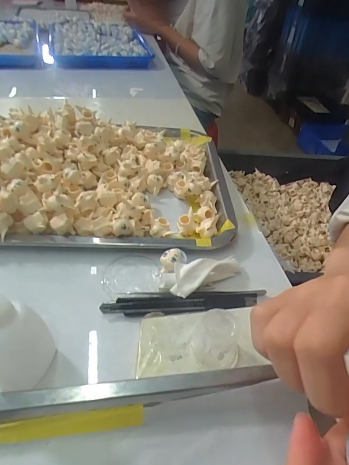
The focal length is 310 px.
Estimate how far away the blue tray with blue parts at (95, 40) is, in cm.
84.7
